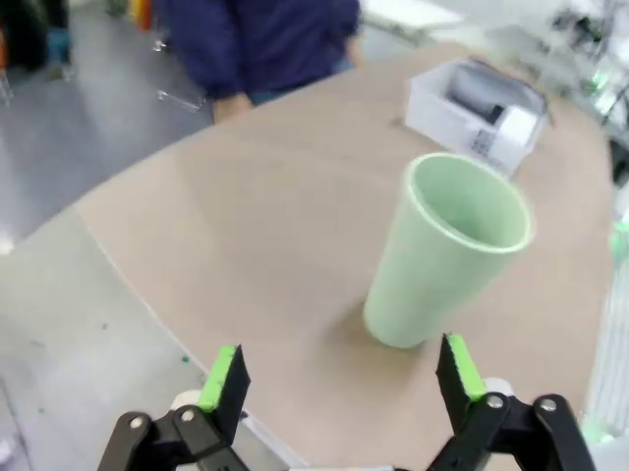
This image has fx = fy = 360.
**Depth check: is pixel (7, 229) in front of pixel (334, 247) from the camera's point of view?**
no

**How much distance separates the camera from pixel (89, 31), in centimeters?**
Roughly 280.5 centimeters from the viewpoint.

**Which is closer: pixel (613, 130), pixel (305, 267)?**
Should be pixel (305, 267).

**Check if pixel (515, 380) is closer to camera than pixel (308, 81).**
yes

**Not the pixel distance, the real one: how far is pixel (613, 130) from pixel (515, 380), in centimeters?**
Roughly 183.0 centimeters.

